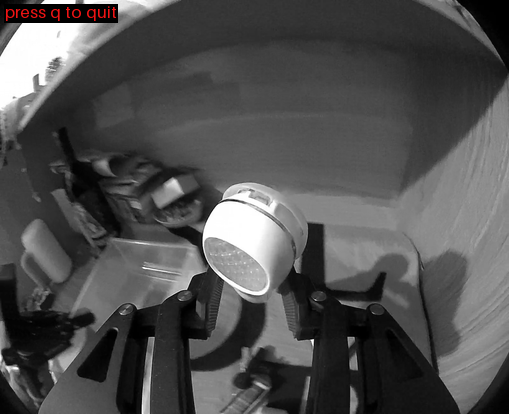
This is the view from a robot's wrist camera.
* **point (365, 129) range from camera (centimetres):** 27.4
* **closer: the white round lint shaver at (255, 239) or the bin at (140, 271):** white round lint shaver
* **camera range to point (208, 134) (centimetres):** 34.6
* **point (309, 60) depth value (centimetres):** 22.9
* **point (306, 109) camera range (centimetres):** 28.4
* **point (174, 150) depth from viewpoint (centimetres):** 38.0
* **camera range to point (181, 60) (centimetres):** 25.8
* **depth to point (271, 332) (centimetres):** 21.6
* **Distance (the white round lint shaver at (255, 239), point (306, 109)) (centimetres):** 28.8
